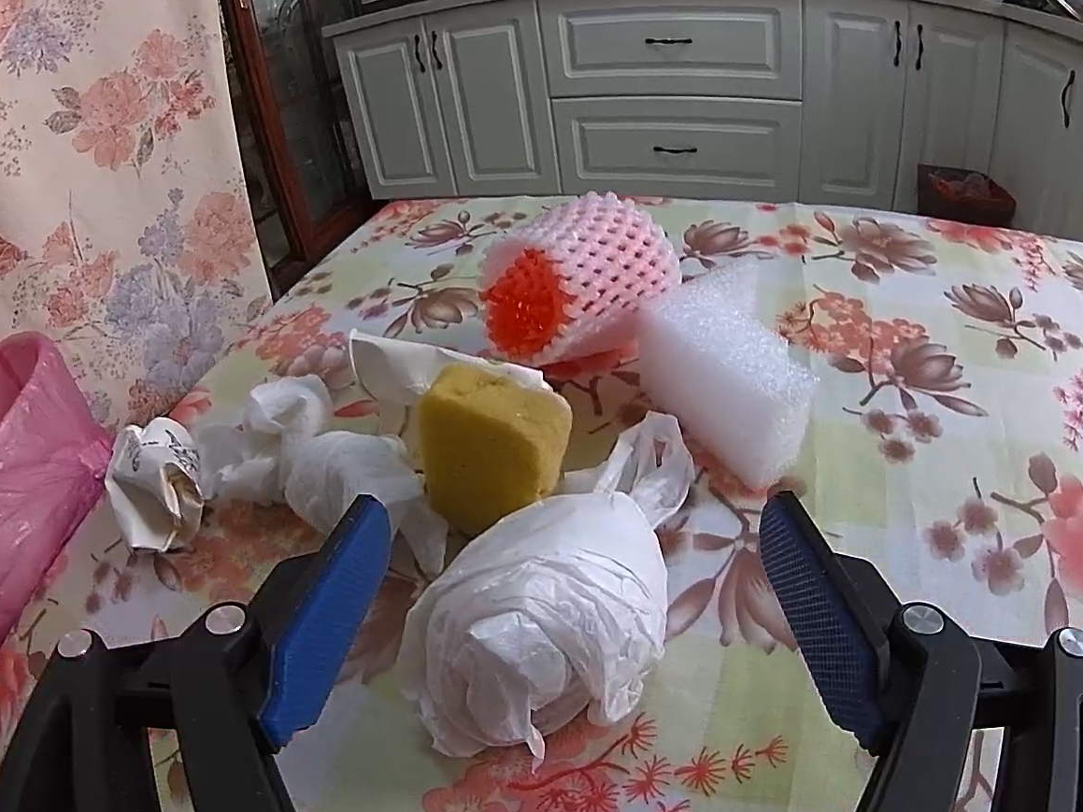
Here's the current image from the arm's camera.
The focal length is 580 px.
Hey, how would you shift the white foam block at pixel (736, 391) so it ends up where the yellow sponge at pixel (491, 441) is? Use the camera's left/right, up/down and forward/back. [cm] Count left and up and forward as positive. [8.6, -1.4, -2.7]
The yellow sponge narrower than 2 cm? no
